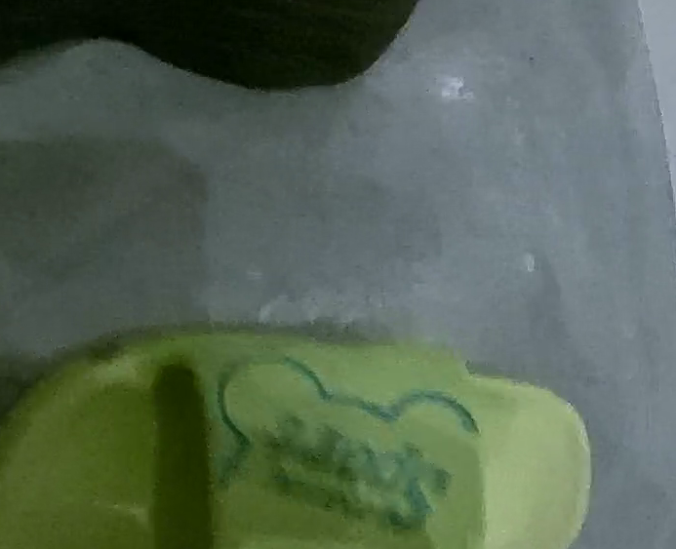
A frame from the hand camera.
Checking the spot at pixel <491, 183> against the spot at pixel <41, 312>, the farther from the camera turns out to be the spot at pixel <491, 183>.
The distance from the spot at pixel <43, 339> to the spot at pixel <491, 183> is 20.2cm.
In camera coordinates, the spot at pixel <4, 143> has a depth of 18.8cm.
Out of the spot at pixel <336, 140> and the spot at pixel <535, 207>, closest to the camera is the spot at pixel <336, 140>.
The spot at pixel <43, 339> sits 18.2cm from the camera.
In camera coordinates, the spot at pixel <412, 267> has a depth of 27.1cm.
